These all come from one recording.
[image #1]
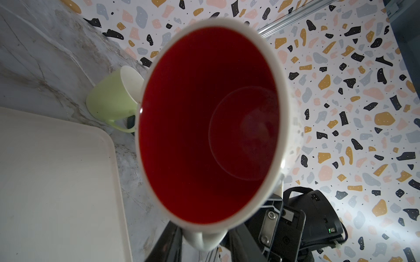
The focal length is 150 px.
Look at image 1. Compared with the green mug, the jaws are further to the right in the image.
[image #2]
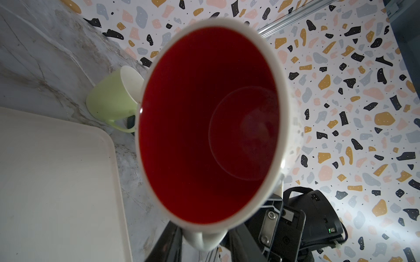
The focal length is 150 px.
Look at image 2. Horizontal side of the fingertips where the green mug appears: left
